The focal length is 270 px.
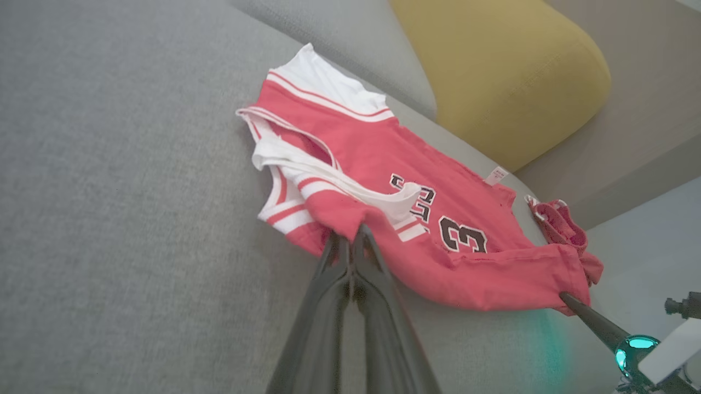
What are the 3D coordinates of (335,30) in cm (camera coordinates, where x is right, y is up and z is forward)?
(-3.1, 38.3, 56.4)

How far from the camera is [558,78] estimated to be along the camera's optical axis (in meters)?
0.600

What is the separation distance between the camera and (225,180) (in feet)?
0.619

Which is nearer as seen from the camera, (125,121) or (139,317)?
(139,317)

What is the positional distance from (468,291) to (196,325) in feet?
0.716

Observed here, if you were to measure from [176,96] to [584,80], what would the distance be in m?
0.827

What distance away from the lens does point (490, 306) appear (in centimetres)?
25.9

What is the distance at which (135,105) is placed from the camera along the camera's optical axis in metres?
0.179

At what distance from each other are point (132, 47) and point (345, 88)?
0.213m

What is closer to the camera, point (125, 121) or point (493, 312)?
point (125, 121)

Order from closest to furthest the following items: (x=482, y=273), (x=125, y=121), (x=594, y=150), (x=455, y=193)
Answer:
(x=125, y=121) → (x=482, y=273) → (x=455, y=193) → (x=594, y=150)

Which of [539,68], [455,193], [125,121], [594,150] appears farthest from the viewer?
[594,150]

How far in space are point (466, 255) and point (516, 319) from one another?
0.108 m

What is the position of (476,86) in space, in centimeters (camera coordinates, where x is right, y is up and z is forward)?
(34.0, 33.1, 71.1)

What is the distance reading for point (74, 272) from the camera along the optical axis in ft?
0.406

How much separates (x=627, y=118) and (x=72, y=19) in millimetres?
1049

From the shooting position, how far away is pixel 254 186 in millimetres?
199

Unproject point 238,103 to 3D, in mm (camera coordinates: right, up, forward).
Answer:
(-97, 92, 231)

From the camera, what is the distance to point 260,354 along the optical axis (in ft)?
0.510

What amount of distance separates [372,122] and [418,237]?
15.7 cm

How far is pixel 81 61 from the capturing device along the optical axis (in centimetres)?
17.4

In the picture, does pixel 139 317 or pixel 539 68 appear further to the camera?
pixel 539 68

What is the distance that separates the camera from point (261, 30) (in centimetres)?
33.6
